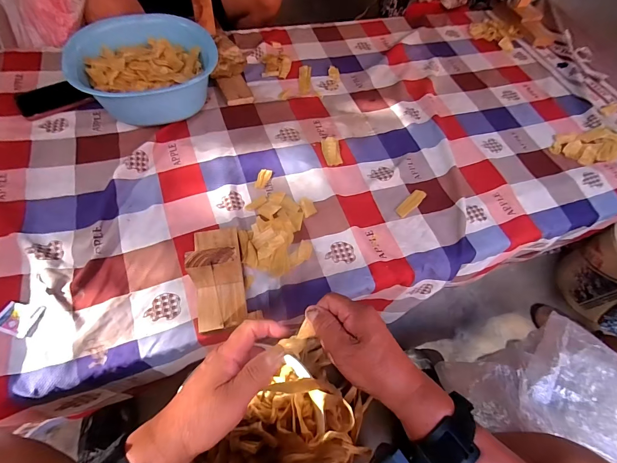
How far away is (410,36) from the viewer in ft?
2.916

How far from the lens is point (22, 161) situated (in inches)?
23.00

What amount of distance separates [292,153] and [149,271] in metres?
0.343

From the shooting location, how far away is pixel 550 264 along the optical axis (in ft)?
3.125

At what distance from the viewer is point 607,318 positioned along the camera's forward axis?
704mm

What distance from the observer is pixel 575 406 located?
498 mm

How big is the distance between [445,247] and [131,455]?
1.698ft

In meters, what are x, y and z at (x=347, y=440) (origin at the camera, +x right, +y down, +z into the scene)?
(0.081, 0.434, 0.671)

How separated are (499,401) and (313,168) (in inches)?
20.69

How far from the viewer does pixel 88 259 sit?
0.504 metres

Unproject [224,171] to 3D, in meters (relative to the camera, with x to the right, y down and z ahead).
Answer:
(-0.158, -0.113, 0.610)

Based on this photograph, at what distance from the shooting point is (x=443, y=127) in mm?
713

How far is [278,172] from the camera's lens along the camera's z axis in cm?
62.6

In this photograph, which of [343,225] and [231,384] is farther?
[343,225]

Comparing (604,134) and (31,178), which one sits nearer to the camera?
(31,178)

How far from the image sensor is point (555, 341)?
1.809 ft

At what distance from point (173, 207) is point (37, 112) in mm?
353

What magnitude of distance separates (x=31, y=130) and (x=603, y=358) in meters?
1.089

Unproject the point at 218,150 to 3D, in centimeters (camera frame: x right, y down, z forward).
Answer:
(-17.9, -16.1, 64.0)

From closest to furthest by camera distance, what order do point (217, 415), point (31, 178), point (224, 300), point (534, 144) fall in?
point (217, 415)
point (224, 300)
point (31, 178)
point (534, 144)

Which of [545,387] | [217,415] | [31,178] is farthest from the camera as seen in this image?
[31,178]

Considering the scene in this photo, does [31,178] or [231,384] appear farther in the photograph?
[31,178]

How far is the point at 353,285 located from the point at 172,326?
0.281m
